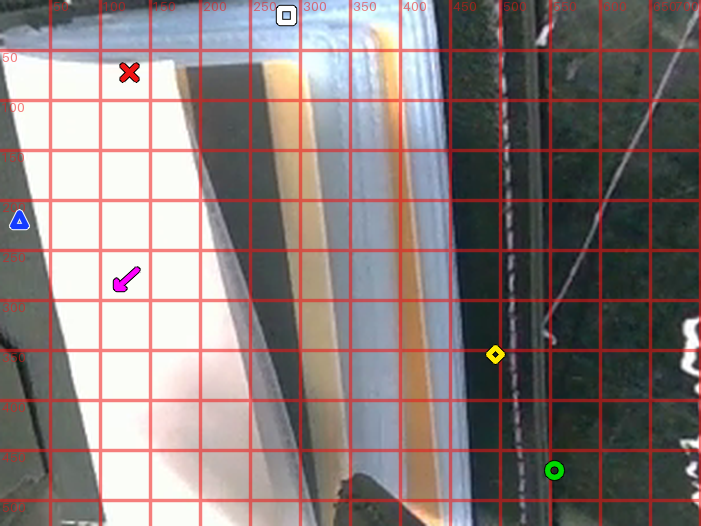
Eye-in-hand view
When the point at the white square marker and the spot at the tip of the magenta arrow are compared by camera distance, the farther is the spot at the tip of the magenta arrow.
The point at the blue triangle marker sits 17.9 cm from the camera.
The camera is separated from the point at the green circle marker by 15.5 cm.
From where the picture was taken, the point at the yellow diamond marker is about 15.2 cm away.
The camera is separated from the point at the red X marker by 14.9 cm.
